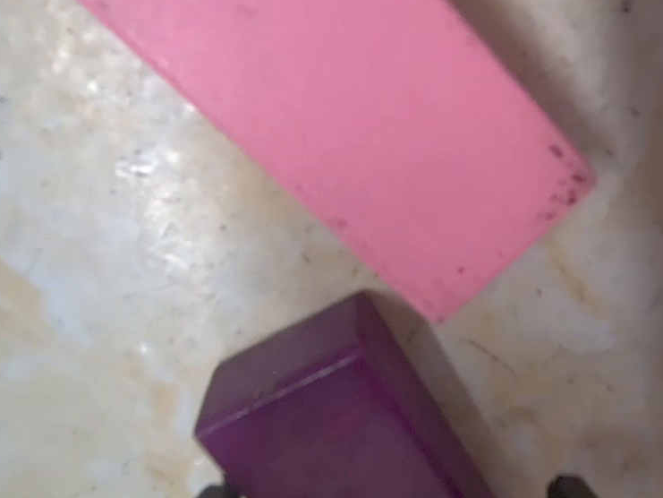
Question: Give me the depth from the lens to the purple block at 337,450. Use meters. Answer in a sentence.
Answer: It's about 0.094 metres away.

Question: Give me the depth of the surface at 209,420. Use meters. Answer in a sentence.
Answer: It's about 0.093 metres away.

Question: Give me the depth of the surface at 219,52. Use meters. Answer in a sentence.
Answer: It's about 0.069 metres away.

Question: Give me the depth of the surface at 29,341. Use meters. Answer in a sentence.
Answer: It's about 0.105 metres away.

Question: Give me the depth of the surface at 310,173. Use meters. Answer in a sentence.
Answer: It's about 0.075 metres away.

